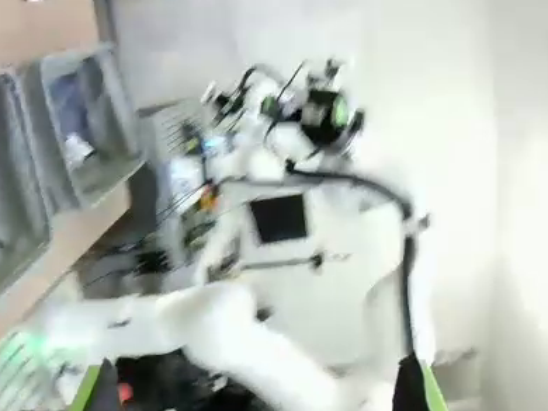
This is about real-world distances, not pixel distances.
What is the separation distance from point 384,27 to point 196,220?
2.164 m

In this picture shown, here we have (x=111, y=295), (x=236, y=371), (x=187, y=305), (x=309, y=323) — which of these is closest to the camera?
(x=236, y=371)

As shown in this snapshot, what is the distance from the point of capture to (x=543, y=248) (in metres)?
2.937

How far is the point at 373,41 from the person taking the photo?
3.523 metres

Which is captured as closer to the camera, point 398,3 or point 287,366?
point 287,366

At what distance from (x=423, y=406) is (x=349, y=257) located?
11.875 ft

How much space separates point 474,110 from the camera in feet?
11.923

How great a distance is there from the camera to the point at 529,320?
10.416 feet

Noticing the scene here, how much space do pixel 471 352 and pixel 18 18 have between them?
450.8 centimetres

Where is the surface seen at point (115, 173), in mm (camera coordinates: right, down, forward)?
(-270, -58, 848)

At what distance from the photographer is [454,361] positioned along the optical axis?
4.299m

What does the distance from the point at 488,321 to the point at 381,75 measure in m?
2.185

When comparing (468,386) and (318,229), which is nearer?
(318,229)

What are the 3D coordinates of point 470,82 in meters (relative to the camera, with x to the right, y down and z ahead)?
(1.472, -0.932, 3.575)

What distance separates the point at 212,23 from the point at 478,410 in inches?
147.99

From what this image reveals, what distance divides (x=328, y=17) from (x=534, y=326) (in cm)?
255.8

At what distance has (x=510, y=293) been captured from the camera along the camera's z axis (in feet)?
11.520

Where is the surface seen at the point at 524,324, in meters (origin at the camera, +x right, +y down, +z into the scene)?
(1.789, 0.810, 3.256)

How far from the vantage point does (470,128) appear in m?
3.677

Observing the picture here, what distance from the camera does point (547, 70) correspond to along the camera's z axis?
260.9cm

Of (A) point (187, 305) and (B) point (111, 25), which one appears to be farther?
(B) point (111, 25)

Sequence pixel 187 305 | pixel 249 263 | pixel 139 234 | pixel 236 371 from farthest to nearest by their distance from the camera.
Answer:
pixel 249 263, pixel 139 234, pixel 187 305, pixel 236 371

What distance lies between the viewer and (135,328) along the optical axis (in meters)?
0.867
